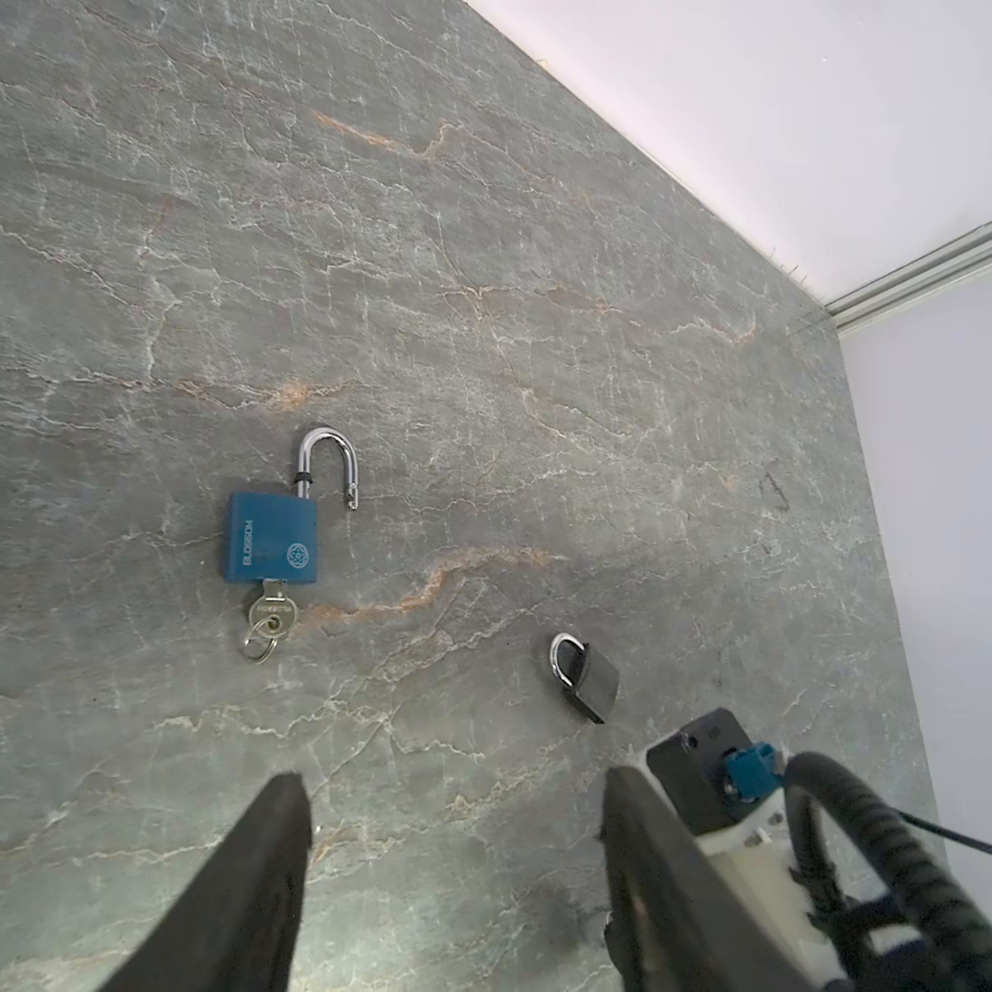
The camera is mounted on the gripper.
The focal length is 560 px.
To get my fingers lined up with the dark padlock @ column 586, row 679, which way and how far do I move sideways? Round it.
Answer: 8 cm to the right, roughly.
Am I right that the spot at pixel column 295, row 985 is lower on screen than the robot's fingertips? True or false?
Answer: True.
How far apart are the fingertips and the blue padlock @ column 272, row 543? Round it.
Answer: About 16 cm straight-line.
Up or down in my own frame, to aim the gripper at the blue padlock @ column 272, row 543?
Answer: Go down.
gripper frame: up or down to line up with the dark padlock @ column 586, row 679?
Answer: Move the gripper down.
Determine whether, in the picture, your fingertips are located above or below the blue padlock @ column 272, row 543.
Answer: In the picture, the fingertips are below the blue padlock @ column 272, row 543.
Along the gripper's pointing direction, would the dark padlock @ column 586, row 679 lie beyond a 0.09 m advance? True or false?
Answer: true
